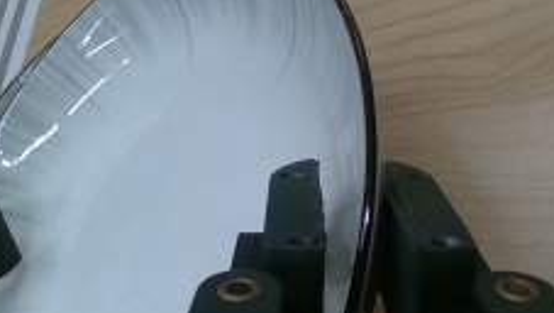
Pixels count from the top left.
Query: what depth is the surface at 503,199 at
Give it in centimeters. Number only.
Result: 13.9
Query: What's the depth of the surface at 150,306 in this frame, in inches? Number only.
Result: 6.8
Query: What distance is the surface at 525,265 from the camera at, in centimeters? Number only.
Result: 13.0
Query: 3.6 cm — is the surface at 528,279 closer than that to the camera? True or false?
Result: false
